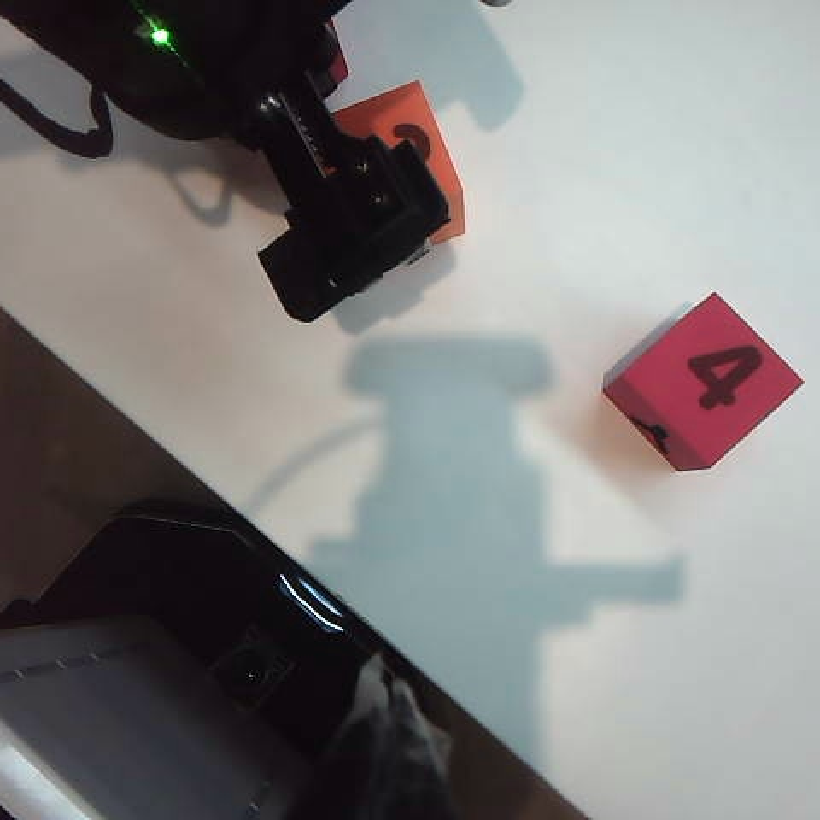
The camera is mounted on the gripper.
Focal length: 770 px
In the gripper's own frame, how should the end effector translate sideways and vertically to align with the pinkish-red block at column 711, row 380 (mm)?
right by 103, down by 69
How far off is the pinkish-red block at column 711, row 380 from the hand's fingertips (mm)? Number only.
240
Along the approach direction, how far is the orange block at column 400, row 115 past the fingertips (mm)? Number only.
271
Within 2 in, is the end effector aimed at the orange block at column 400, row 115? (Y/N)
Y
